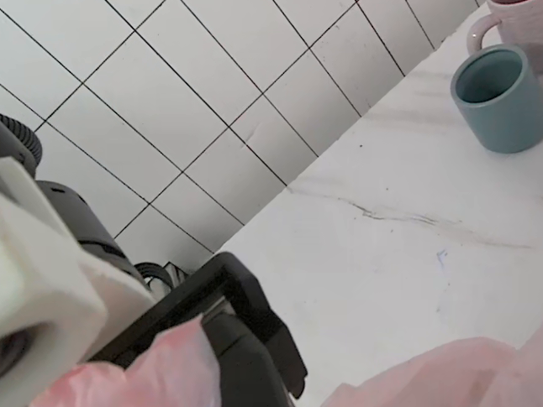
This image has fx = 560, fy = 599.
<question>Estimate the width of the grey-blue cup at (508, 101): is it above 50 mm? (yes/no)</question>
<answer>yes</answer>
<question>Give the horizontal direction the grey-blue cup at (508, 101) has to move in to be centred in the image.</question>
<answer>left</answer>
